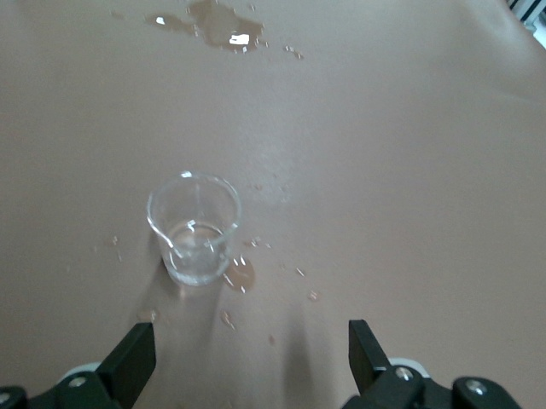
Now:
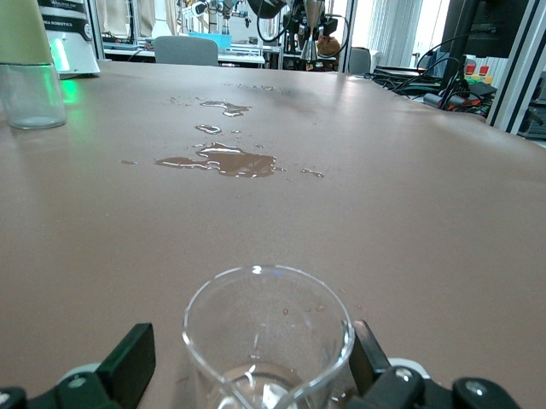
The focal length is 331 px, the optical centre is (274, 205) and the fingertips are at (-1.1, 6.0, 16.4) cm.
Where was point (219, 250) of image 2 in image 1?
[193, 130]
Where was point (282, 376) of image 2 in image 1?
[215, 228]
